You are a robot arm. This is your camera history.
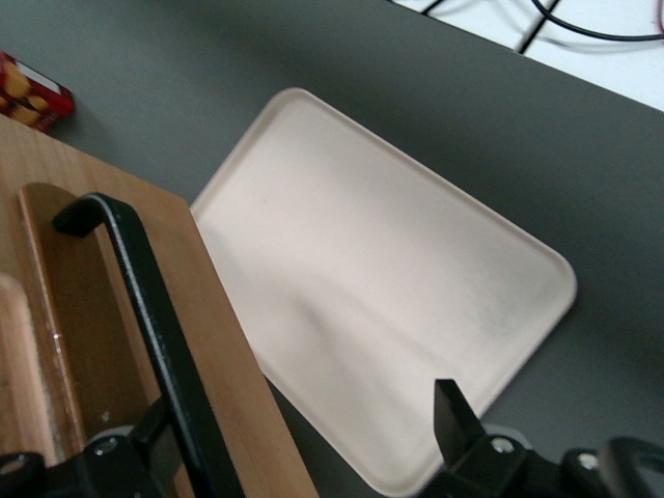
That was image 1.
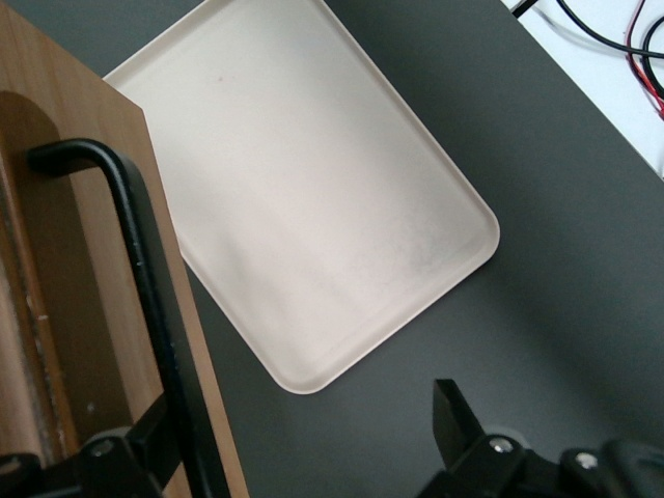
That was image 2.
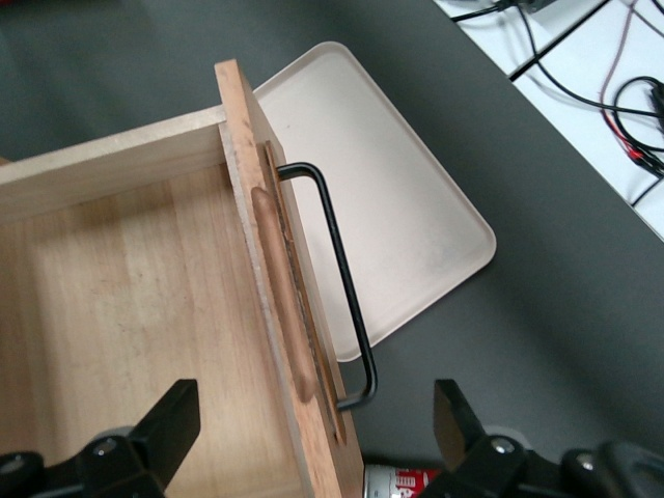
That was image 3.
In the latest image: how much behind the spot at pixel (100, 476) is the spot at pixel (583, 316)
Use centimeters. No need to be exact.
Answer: 42 cm
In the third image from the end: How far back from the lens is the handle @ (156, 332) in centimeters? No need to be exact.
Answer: 13 cm
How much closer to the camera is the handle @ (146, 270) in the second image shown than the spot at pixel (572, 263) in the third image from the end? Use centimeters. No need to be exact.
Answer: 23 cm
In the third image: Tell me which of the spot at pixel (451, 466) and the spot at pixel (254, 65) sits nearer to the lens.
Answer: the spot at pixel (451, 466)
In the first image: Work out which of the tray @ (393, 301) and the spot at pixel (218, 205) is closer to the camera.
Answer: the tray @ (393, 301)
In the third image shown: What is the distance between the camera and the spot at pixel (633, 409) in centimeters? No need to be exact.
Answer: 49 cm
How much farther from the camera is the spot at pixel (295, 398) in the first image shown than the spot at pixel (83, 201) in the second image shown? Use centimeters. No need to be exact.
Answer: 25 cm
